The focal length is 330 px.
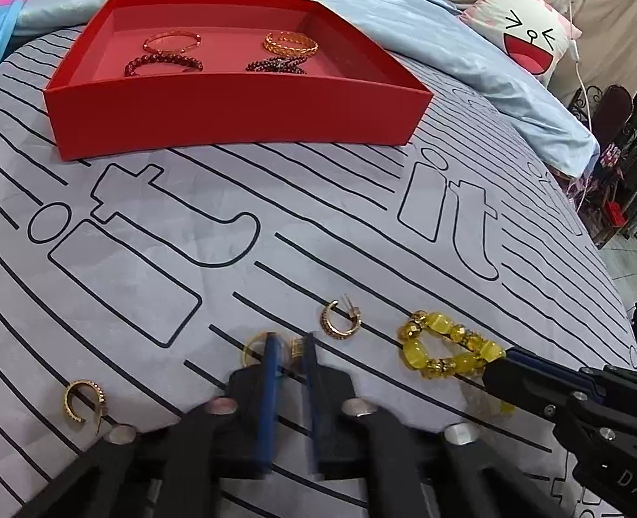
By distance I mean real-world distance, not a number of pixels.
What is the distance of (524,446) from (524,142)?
15.77 inches

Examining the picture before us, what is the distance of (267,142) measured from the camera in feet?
0.649

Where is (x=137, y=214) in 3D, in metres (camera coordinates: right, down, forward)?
(-0.088, -0.022, 0.144)

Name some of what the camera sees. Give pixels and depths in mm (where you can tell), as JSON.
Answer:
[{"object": "red tray", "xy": [236, 115], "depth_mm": 171}, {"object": "small gold hoop earring", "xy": [254, 348]}, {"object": "grey bedsheet", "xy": [160, 228], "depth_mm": 144}]

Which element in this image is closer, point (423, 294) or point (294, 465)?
point (294, 465)

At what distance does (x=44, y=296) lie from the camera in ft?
0.353

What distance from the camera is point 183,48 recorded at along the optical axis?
24.8 cm

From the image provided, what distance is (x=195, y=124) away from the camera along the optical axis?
16.6 cm

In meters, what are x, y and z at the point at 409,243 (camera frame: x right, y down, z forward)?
(0.052, -0.009, 0.187)

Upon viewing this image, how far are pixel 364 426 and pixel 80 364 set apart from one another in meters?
0.107

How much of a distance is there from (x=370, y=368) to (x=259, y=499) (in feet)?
0.238

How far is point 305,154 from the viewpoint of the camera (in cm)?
20.2

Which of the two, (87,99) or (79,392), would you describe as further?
(87,99)

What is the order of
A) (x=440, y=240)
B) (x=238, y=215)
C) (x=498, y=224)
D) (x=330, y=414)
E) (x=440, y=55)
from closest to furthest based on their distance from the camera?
(x=330, y=414) < (x=238, y=215) < (x=440, y=240) < (x=498, y=224) < (x=440, y=55)

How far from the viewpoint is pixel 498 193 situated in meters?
0.257

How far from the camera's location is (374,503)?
0.052 m

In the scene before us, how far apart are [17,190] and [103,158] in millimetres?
58

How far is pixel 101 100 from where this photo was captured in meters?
0.127
